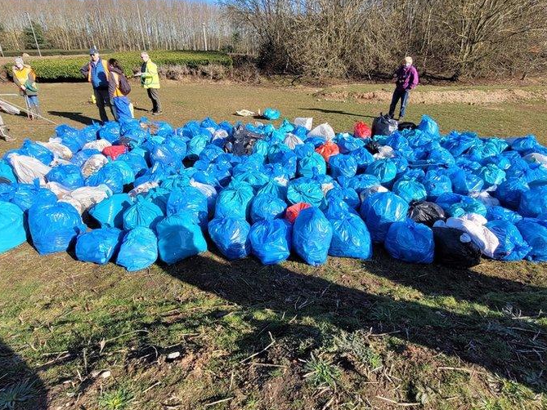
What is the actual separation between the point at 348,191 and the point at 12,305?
3.60 meters

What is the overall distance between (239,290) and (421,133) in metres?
5.15

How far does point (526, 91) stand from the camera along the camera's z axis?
45.6 feet

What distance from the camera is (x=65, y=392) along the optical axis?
1.79 metres

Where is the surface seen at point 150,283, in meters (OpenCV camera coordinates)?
(-1.16, 0.74, 3.20)

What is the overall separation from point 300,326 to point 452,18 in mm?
20696

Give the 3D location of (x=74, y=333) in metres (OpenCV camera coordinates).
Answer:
(-1.44, 0.93, 2.46)

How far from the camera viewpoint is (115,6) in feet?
134

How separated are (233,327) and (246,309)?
374 millimetres

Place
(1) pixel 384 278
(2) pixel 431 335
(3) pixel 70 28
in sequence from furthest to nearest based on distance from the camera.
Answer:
(3) pixel 70 28, (1) pixel 384 278, (2) pixel 431 335

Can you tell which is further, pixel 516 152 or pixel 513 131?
pixel 513 131

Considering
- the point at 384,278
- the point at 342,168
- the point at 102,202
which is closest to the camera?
the point at 384,278

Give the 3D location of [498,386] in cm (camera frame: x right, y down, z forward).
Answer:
(116, 94, 172)

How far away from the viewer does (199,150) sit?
20.4 ft

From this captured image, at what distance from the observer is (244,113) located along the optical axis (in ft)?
35.4

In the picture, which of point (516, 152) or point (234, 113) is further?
point (234, 113)

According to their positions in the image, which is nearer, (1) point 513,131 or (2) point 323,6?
(1) point 513,131

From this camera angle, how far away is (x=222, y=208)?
3.98 meters

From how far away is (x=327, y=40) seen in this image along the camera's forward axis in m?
18.7

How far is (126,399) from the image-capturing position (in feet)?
5.72

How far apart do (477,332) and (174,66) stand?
21.4 metres

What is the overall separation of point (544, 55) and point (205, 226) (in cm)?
2295

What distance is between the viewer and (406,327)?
2283mm
